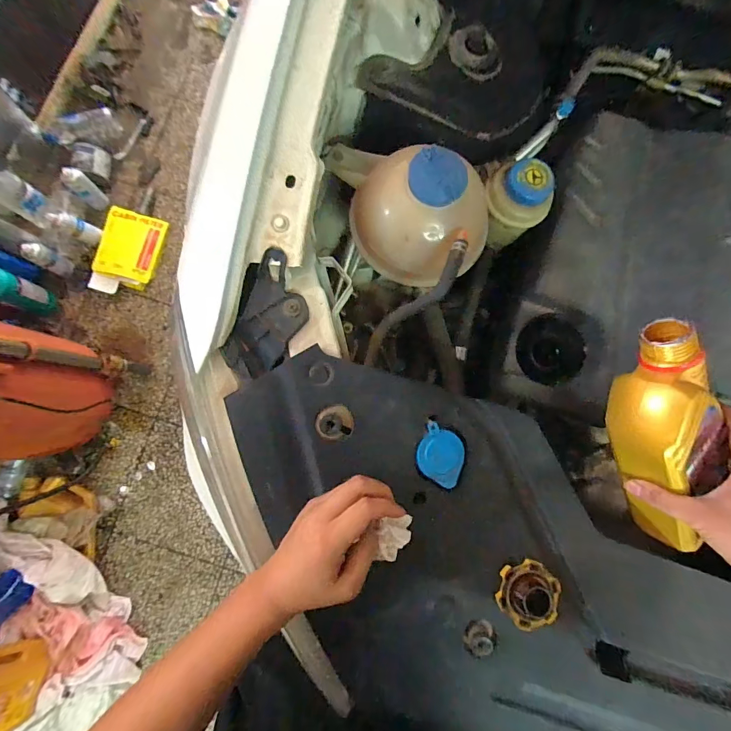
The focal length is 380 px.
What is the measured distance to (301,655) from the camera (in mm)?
393

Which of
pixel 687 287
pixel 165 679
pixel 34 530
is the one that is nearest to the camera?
pixel 165 679

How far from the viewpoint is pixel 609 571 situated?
0.41 m

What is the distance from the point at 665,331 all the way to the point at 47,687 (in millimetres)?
1618

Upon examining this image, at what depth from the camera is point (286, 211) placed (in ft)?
1.28

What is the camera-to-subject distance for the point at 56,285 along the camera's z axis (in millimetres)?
1310

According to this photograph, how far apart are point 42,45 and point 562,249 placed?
181.8 centimetres

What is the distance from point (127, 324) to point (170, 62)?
107.3 centimetres

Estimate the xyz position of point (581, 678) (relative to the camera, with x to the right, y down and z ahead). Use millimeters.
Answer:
(219, 319, 391)

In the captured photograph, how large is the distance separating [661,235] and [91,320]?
160.5 cm

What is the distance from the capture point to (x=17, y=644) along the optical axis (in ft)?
3.44

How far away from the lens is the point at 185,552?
49.60 inches

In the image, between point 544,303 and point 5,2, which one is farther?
point 5,2

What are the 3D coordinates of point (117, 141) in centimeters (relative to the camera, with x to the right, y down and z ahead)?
(-91.1, -82.3, 141.0)

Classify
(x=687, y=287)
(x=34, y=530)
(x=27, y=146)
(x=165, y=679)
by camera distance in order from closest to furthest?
(x=165, y=679), (x=687, y=287), (x=34, y=530), (x=27, y=146)

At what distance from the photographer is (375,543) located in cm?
34.1

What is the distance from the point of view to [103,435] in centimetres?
122.7

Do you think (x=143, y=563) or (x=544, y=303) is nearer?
(x=544, y=303)

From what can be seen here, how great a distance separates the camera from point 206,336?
0.40 meters

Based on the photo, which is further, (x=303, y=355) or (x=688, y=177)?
(x=688, y=177)

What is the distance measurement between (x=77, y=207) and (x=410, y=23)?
4.757 feet

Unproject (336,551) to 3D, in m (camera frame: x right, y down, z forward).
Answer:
(-0.024, 0.152, 0.314)

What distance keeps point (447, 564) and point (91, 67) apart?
200.1cm
